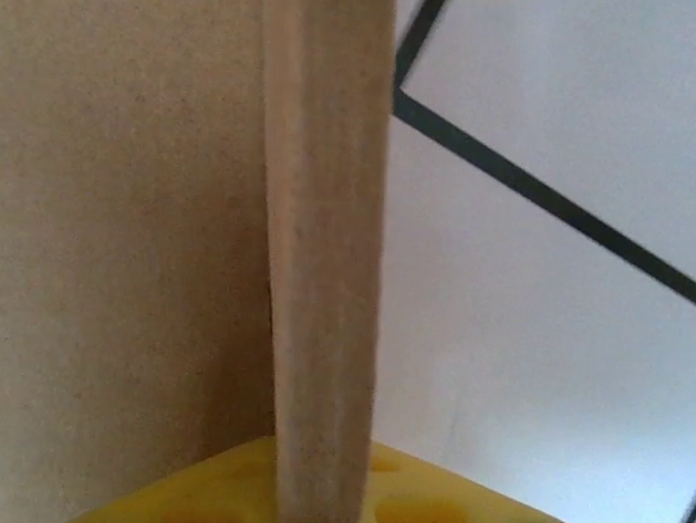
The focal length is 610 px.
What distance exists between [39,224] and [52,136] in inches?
0.49

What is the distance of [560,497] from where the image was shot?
0.12m

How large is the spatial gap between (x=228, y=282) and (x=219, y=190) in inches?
0.55

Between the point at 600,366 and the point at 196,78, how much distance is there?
0.09 m

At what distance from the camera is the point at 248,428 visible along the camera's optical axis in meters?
0.10

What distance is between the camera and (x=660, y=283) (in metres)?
0.12

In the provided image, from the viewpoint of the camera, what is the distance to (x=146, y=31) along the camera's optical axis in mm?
79

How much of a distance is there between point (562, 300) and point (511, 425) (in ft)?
0.08

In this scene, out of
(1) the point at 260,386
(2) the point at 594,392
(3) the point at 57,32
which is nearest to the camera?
(3) the point at 57,32

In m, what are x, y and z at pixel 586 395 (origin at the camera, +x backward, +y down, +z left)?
(-0.115, 0.025, -0.044)

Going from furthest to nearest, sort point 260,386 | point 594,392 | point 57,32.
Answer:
point 594,392
point 260,386
point 57,32

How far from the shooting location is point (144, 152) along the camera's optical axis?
82 millimetres

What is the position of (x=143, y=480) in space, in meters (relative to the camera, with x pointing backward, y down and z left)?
(-0.094, 0.035, 0.033)

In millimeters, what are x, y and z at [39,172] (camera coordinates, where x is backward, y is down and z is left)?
(-79, -12, 42)

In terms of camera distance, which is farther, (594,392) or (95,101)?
(594,392)

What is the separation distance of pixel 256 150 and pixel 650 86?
0.07 metres

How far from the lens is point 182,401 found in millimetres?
93

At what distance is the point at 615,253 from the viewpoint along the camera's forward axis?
4.41 inches

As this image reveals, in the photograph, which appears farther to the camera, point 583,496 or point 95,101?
point 583,496

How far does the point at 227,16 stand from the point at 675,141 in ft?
0.27

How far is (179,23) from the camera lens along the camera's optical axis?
0.261 ft

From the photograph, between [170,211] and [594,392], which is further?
[594,392]

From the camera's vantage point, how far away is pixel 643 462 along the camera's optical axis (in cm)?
12.2
